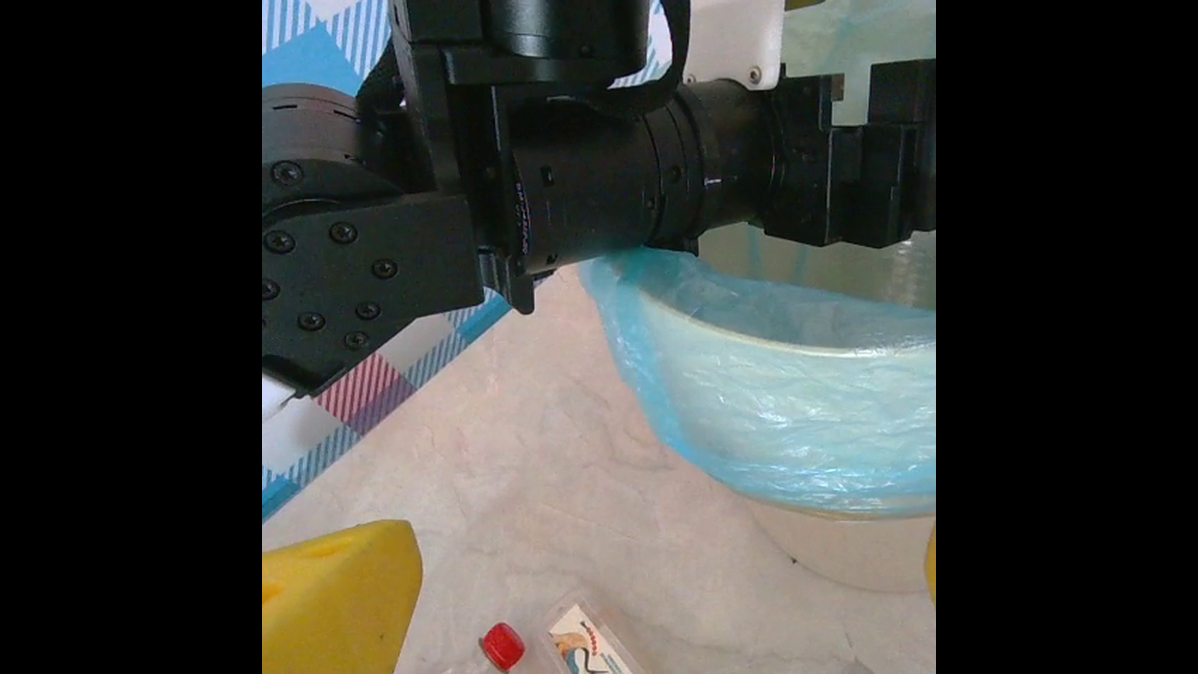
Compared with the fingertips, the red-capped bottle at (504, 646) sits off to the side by 0.12 meters to the left.
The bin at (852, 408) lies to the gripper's right.
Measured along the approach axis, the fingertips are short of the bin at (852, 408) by 0.08 meters.
